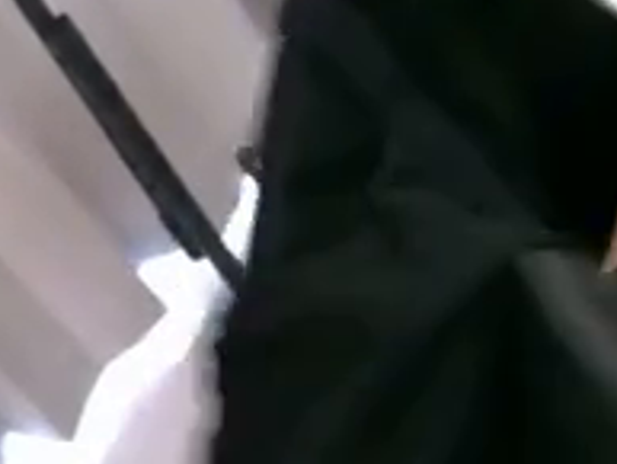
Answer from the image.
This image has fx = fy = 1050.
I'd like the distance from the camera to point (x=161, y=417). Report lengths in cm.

about 151.0 cm

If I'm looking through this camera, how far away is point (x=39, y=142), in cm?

about 143.2 cm

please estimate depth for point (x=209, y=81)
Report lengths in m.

about 1.693 m

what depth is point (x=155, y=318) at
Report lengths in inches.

about 65.0 in

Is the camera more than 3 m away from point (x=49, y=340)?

no

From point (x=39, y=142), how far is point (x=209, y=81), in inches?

about 14.0 in

